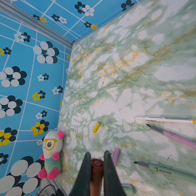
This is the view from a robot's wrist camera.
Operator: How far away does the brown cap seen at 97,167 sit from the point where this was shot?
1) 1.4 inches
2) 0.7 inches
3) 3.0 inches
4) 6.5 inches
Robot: 3) 3.0 inches
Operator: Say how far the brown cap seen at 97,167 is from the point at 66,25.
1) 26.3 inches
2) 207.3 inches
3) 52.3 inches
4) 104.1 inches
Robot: 1) 26.3 inches
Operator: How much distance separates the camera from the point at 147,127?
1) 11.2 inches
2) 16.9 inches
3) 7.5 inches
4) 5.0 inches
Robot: 1) 11.2 inches
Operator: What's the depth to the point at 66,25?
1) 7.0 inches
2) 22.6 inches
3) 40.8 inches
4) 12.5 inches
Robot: 2) 22.6 inches
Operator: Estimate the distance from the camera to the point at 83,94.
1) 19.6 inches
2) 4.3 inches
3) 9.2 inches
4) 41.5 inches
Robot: 1) 19.6 inches
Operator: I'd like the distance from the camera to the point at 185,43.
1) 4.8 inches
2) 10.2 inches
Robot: 2) 10.2 inches
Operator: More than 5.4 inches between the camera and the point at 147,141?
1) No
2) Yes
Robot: 2) Yes
